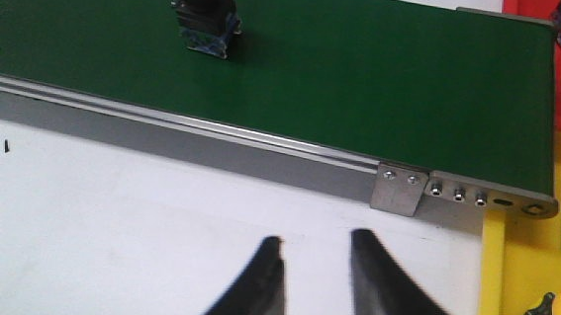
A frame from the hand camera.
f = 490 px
Input: Q: how far are the fingertips from the yellow tray near x=526, y=265?
A. 281 mm
B. 564 mm
Output: A. 281 mm
